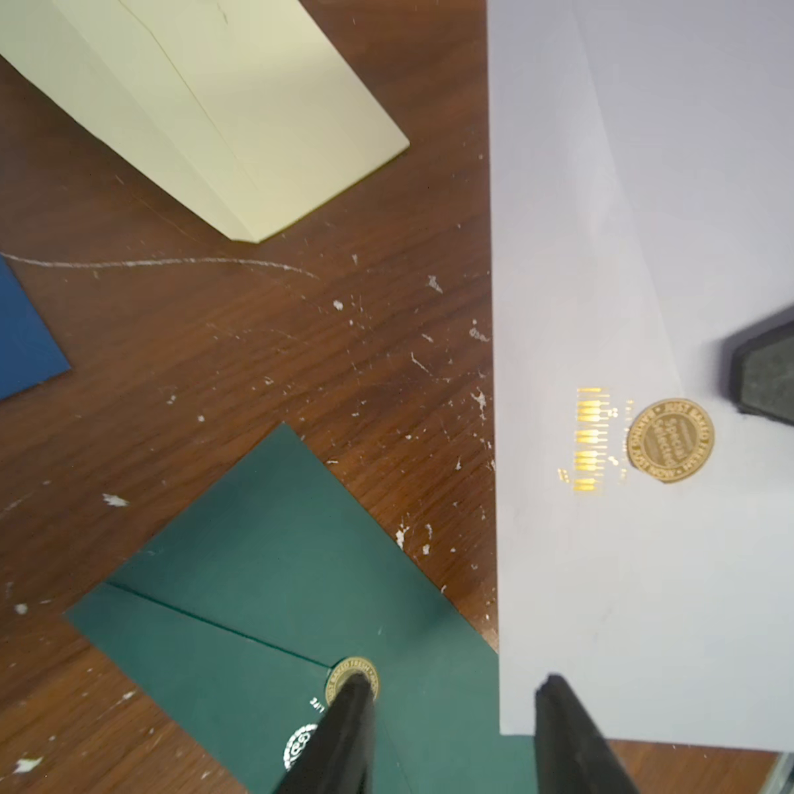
(1) Would shoving the white envelope @ (712,141) rightward bring it closer to the middle of the picture?
Solution: no
(2) With a gradient filter shading the upper part of the frame, which of the gold seal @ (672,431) or the green envelope @ (271,585) receives heavier shading?
Solution: the gold seal
(3) After spinning the image half a turn, is the green envelope @ (271,585) on the right-hand side?
Solution: yes
(4) If you stood facing the lens, would the gold seal be on your right compared to the green envelope @ (271,585)?
Solution: no
(5) In the OpenGL convention, where the camera looks down the negative z axis, which object has the more negative z value, the white envelope @ (712,141) or the green envelope @ (271,585)?
Solution: the green envelope
(6) If a scanner read this picture from top to bottom, which of the gold seal or the white envelope @ (712,141) would get scanned first?
Solution: the white envelope
